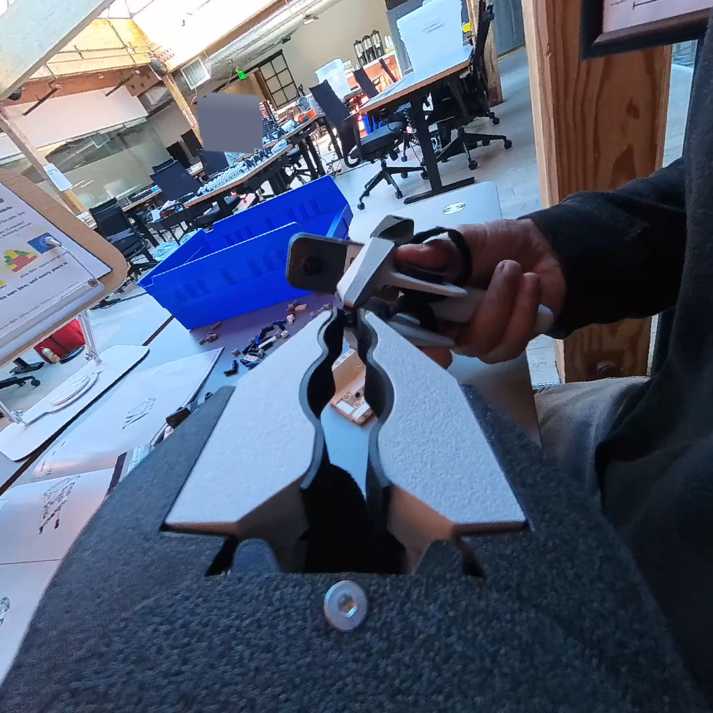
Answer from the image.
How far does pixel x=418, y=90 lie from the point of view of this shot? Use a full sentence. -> From the lens, pixel x=418, y=90 is about 246.4cm away.
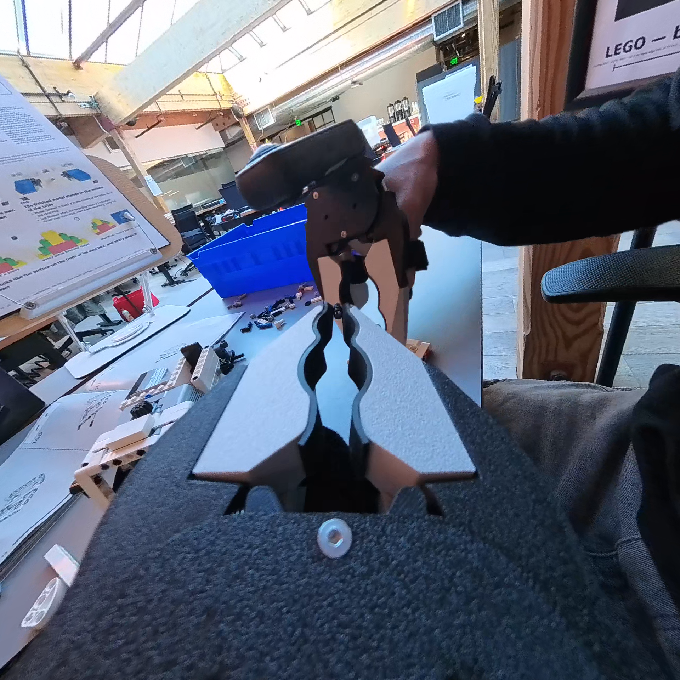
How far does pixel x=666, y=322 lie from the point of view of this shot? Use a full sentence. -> From the lens, pixel x=666, y=322 is about 110.6cm away.
